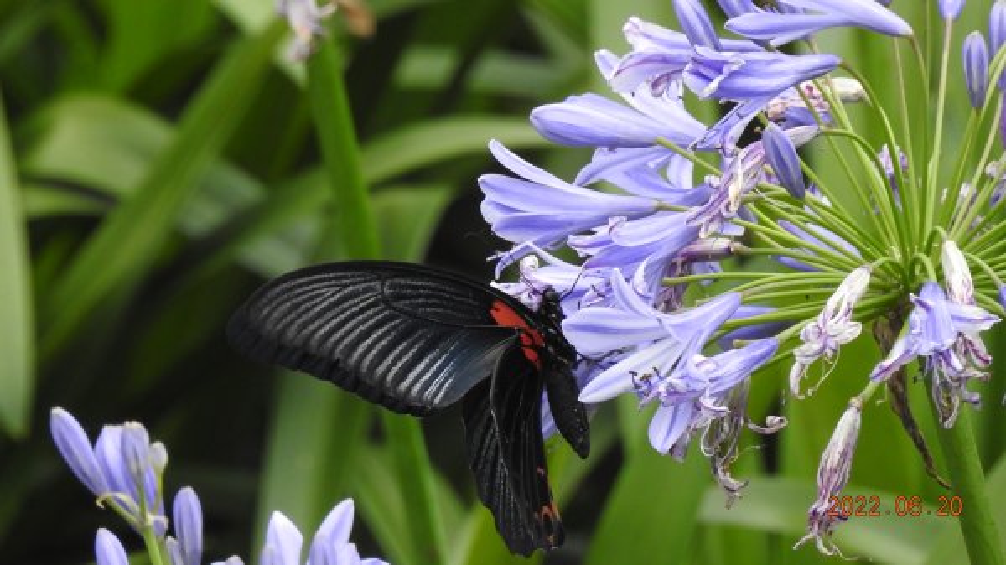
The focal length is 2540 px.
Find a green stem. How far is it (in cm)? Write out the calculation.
Position in the image: (341, 158)
Endpoints: (319, 42), (359, 257)
Span in pixels = sqrt((359 - 319)^2 + (257 - 42)^2) = 219 px
Actual span: about 6.9 cm
Distance = focal length * actual span / span in pixels = 2540 * 6.9 / 219 = 80.0 cm
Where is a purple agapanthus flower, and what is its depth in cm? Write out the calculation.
Position in the image: (547, 203)
Endpoints: (485, 195), (651, 212)
Span in pixels = sqrt((651 - 485)^2 + (212 - 195)^2) = 167 px
Actual span: about 4.0 cm
Distance = focal length * actual span / span in pixels = 2540 * 4.0 / 167 = 60.8 cm
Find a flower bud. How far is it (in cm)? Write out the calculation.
Position in the image: (834, 480)
Endpoints: (819, 550), (854, 398)
Span in pixels = sqrt((854 - 819)^2 + (550 - 398)^2) = 156 px
Actual span: about 3.6 cm
Distance = focal length * actual span / span in pixels = 2540 * 3.6 / 156 = 58.6 cm
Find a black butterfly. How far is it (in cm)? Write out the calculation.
Position in the image: (436, 366)
Endpoints: (275, 279), (584, 456)
Span in pixels = sqrt((584 - 275)^2 + (456 - 279)^2) = 356 px
Actual span: about 9.1 cm
Distance = focal length * actual span / span in pixels = 2540 * 9.1 / 356 = 64.9 cm
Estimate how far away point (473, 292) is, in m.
0.649
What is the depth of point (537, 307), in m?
0.650
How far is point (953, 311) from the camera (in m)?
0.552
